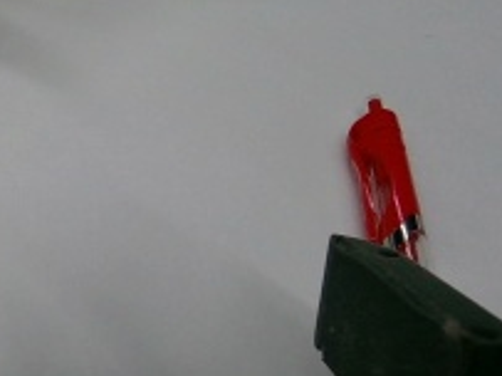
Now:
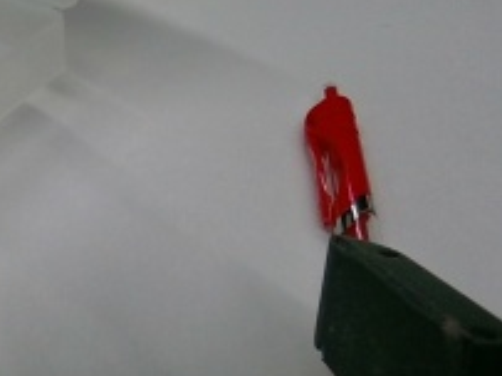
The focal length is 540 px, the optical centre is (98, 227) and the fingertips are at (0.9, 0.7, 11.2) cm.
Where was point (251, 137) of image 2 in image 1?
[292, 150]
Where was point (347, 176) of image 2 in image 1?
[395, 194]
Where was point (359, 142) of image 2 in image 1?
[407, 158]
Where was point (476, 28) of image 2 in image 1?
out of view
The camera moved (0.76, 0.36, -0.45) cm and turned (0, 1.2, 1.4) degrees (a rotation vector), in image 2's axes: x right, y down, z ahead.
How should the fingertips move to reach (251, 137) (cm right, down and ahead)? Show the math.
In image 1: (292, 150)
Lens distortion: small, but the parallax is too slight for a reliable depth
Depth by eye ≈ 18.1 cm
Right of the camera = (x − centre x) × depth ÷ focal length = (251 − 98) × 18.1 ÷ 540 = 5.1 cm
Down from the camera = (y − centre y) × depth ÷ focal length = (137 − 227) × 18.1 ÷ 540 = -3.0 cm
Offset = (right, down, depth) − fingertips = (5.1, -3.0, 18.1) − (0.9, 0.7, 11.2) = (4.2, -3.7, 6.9) cm
Would the fingertips close on that exact spot? no
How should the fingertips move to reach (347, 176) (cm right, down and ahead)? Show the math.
In image 1: (395, 194)
Lens distortion: small
Without the rotation = (395, 194) rotated by (0, -1.2, -1.4) degrees = (380, 187)
Disparity in x = 380 − 347 = 33 px
Pixels from centre = 380 − 98 = 282 px
Depth = (focal length × move right − pixels from centre × move ahead) ÷ disparity = (540 × 0.76 − 282 × (-0.45)) ÷ 33 = (410.4 − (-126.9)) ÷ 33 = 537.3 ÷ 33 = 16.3 cm
Right of the camera = (x − centre x) × depth ÷ focal length = (347 − 98) × 16.3 ÷ 540 = 7.5 cm
Down from the camera = (y − centre y) × depth ÷ focal length = (176 − 227) × 16.3 ÷ 540 = -1.5 cm
Offset = (right, down, depth) − fingertips = (7.5, -1.5, 16.3) − (0.9, 0.7, 11.2) = (6.6, -2.2, 5.1) cm
Would the fingertips close on that exact spot? no
